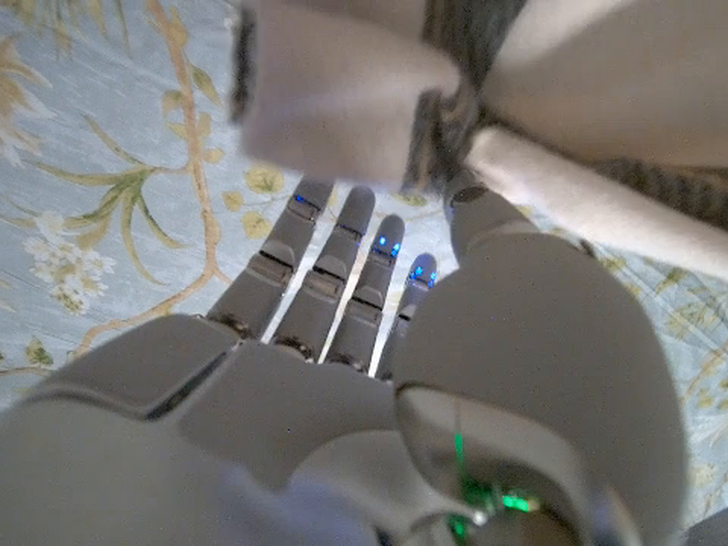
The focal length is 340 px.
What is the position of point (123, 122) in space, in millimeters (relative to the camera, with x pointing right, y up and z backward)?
(-188, 109, -272)

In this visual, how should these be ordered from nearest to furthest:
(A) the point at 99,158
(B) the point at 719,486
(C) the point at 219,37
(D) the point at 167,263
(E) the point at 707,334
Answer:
(C) the point at 219,37 → (A) the point at 99,158 → (D) the point at 167,263 → (E) the point at 707,334 → (B) the point at 719,486

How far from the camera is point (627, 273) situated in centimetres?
37.2

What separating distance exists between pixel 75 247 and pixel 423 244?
329 millimetres

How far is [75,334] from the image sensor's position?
0.37 metres

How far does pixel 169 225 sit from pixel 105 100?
9.6 cm

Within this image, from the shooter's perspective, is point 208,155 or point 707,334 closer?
point 208,155

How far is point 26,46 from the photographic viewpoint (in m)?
0.25

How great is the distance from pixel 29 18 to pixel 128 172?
3.93 inches

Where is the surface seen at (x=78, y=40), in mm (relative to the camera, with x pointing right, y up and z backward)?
(-199, 150, -245)

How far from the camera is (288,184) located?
0.30m

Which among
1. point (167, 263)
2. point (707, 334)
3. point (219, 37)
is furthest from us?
point (707, 334)

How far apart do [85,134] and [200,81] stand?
0.10 m

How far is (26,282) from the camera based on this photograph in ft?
1.10

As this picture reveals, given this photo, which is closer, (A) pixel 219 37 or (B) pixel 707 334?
(A) pixel 219 37

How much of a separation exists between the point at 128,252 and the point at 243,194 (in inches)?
5.00

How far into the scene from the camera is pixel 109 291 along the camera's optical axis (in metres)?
0.34

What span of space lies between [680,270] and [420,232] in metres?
0.31

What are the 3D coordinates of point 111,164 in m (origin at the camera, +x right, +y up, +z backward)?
(-0.209, 0.082, -0.287)

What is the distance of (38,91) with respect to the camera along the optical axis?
25.9cm

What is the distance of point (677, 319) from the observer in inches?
16.22

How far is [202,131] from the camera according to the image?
10.94 inches
